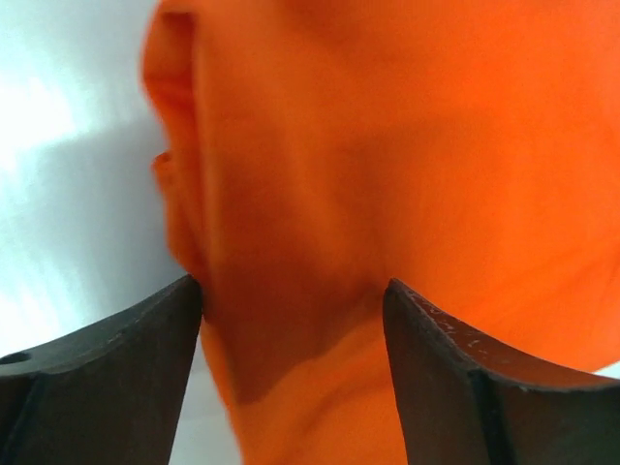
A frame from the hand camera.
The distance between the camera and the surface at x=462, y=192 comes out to 161 millimetres.
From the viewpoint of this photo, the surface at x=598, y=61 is 171 millimetres away.
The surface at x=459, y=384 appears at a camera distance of 73 millimetres.
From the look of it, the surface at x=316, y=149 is 135 millimetres from the camera.
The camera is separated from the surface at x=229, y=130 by 122 millimetres.
